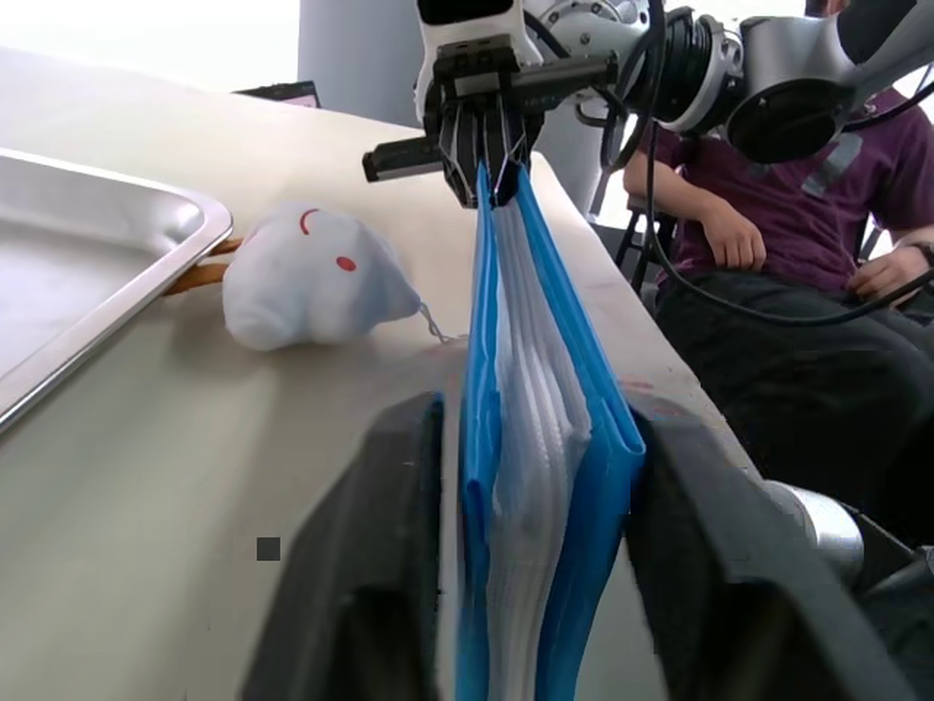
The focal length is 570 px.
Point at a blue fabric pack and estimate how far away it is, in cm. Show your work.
Position in the image: (552, 449)
Edge pixels: (461, 434), (641, 438)
Size in the image = √((641 − 461)² + (438 − 434)²) = 180 px
True size ≈ 2.5 cm
Distance = focal length × true size ÷ size in the image = 570 × 2.5 ÷ 180 = 7.9 cm
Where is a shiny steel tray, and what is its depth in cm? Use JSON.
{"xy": [95, 241], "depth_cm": 27.3}
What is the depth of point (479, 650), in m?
0.091
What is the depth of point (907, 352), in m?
0.782
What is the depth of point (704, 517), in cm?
6.3
